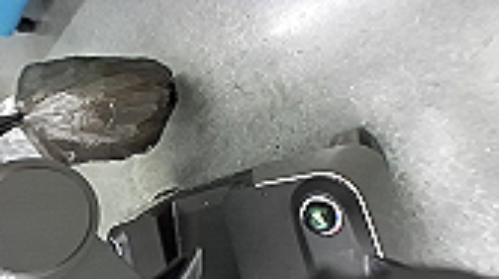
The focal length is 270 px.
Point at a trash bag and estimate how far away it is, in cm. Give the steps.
Position in the image: (96, 102)
Opposite edges: (95, 57), (95, 158)
Span in the image = 158 - 57 = 101 px
Physical span ~ 23.7 cm
Depth = focal length * physical span / span in the image = 270 * 23.7 / 101 = 63.4 cm
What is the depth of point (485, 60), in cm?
44.8
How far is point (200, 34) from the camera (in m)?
0.75
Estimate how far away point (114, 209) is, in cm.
114.7
